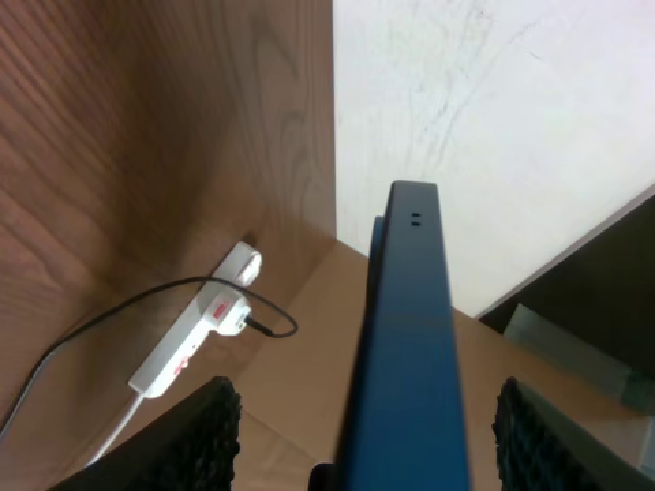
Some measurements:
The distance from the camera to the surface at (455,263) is 0.776 m.
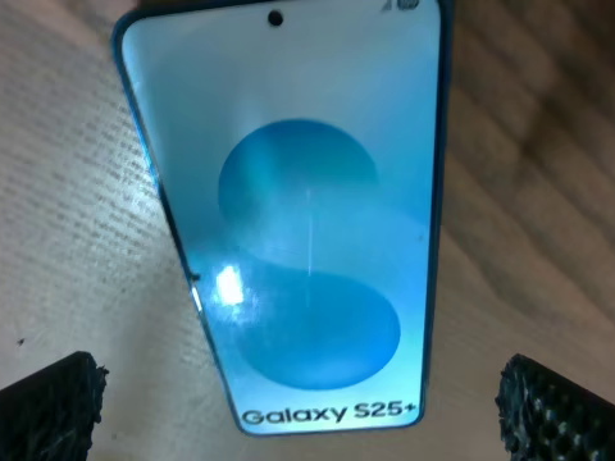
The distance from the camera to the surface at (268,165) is 0.109 m.
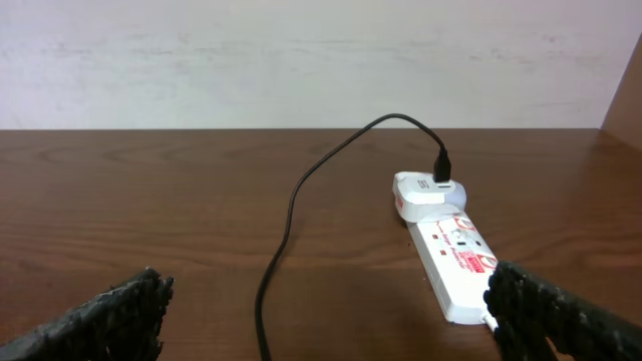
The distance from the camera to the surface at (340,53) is 0.553 m.
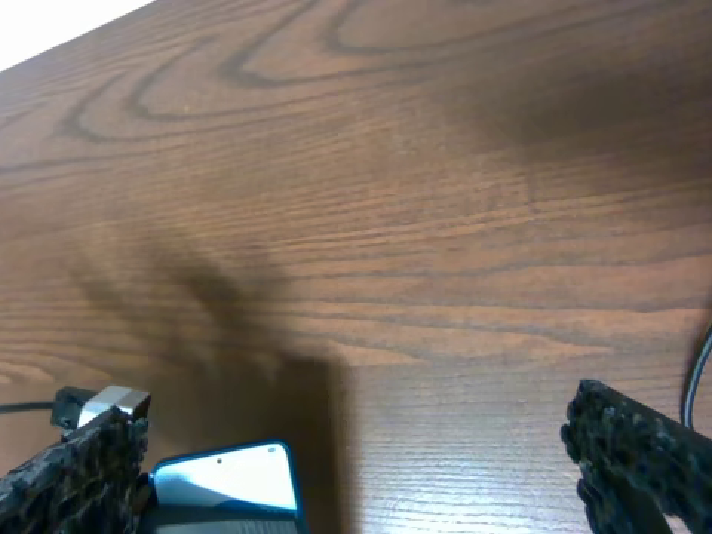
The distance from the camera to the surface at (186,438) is 0.363 m.
